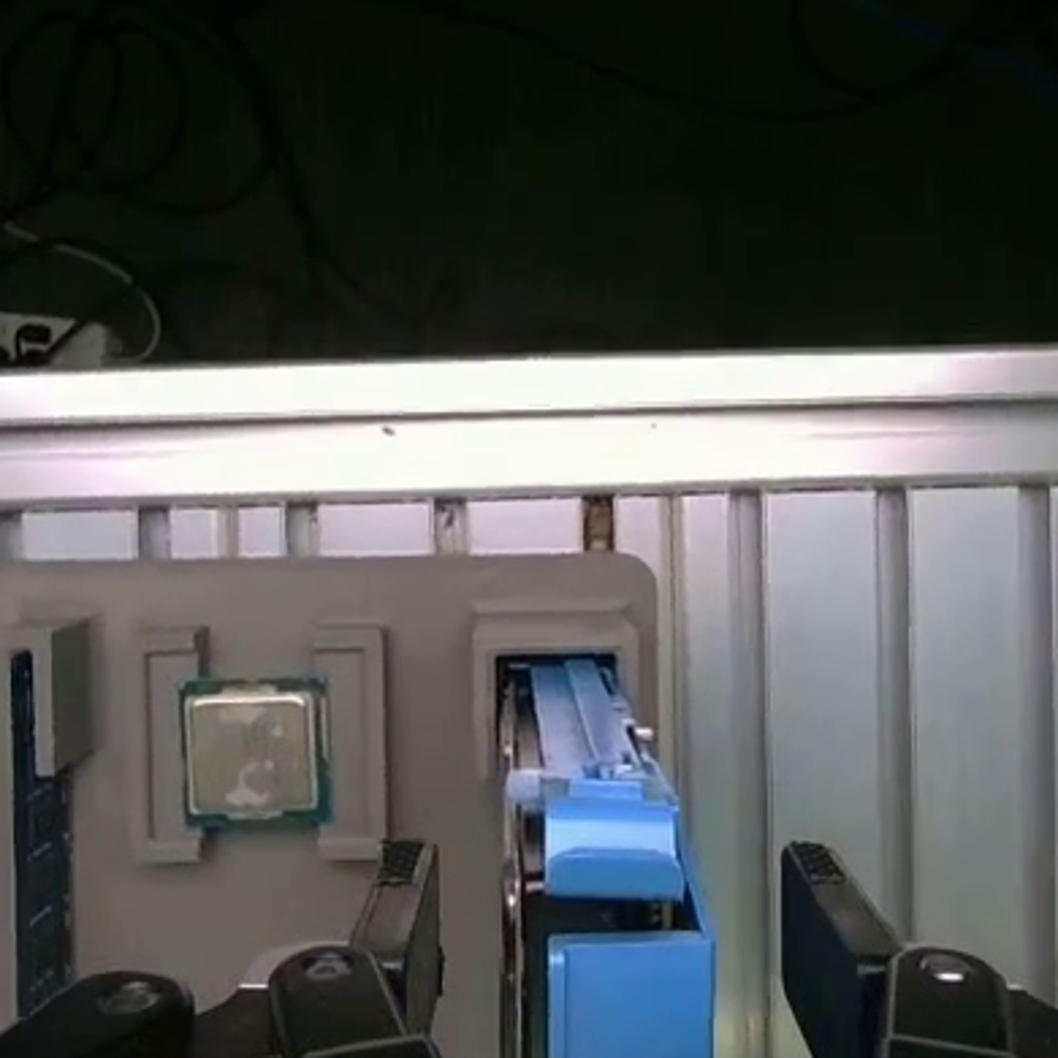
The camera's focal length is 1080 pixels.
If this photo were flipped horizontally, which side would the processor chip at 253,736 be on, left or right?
right
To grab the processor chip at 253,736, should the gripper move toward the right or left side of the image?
left
